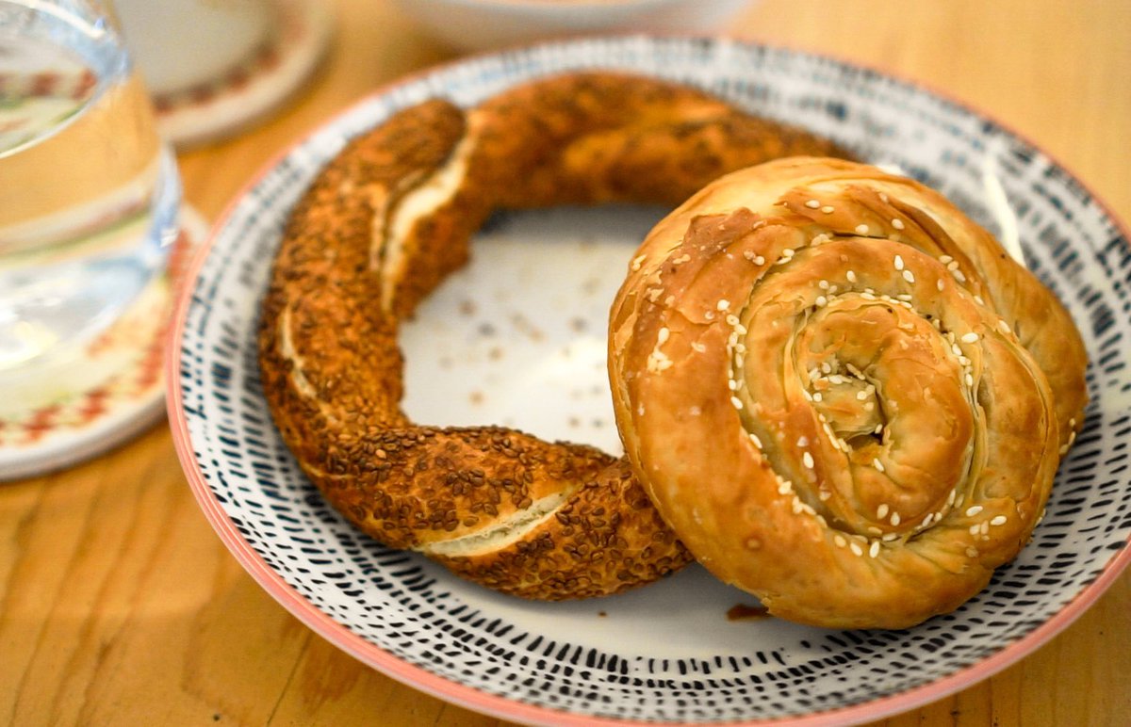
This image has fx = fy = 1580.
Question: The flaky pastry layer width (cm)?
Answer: Roughly 9.6 centimeters

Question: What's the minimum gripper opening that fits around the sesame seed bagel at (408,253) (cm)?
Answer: Roughly 12.0 centimeters

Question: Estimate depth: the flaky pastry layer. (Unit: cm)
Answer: Roughly 31.5 centimeters

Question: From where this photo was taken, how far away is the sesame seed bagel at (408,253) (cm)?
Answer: Roughly 39.9 centimeters

